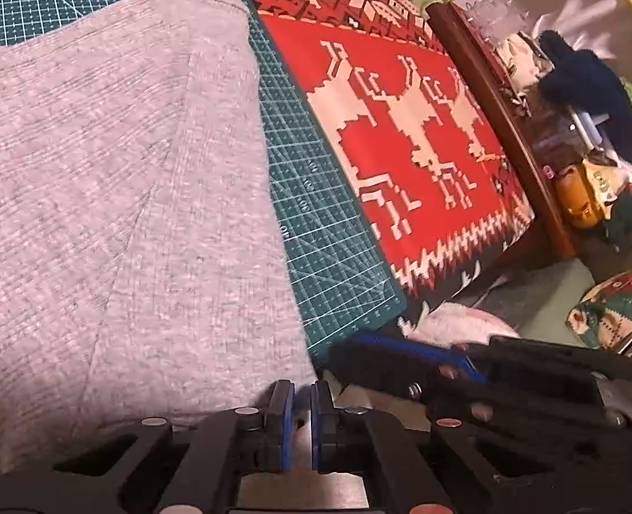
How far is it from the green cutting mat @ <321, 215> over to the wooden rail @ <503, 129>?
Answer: 53.8 cm
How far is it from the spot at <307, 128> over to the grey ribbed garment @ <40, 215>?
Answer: 16.8 cm
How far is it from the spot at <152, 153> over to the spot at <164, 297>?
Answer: 5.4 cm
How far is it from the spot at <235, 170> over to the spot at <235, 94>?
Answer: 4.2 cm
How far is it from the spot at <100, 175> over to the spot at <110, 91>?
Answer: 3.8 cm
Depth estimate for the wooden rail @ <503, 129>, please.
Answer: 63.1 cm
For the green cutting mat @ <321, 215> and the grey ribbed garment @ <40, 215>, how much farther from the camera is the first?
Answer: 11.5 cm
